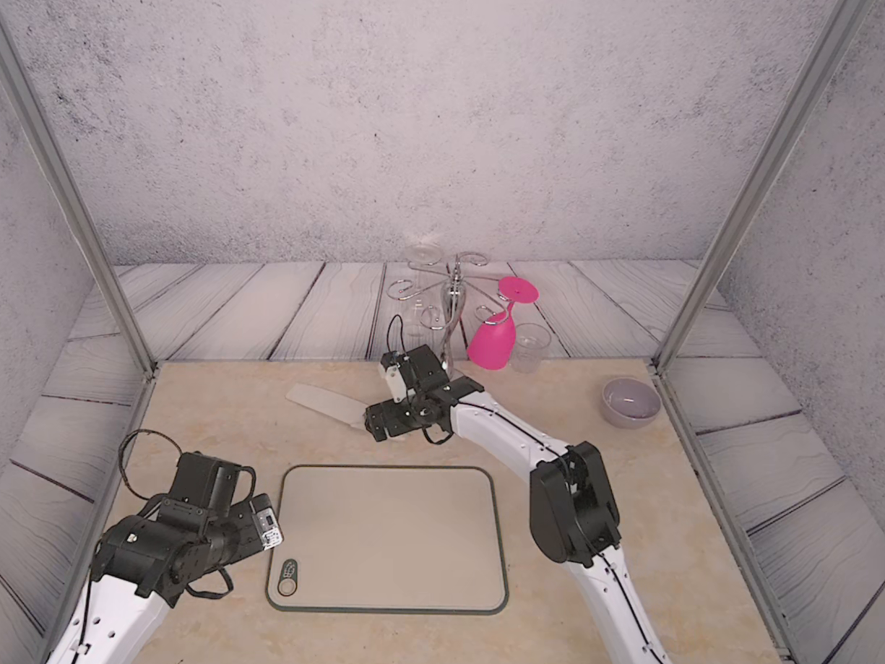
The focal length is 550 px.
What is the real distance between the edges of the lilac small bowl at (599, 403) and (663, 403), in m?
0.13
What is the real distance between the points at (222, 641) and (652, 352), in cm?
108.1
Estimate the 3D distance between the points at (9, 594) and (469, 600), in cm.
69.9
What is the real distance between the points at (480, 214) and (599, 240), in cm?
24.3
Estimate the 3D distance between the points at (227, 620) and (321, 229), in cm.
70.6
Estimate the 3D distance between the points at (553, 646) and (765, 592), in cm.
40.8
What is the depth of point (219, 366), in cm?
125.3
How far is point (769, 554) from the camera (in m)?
0.95
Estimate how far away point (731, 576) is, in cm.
91.7
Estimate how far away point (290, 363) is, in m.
1.26
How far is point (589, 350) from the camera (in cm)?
126.5
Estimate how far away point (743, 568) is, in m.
0.94
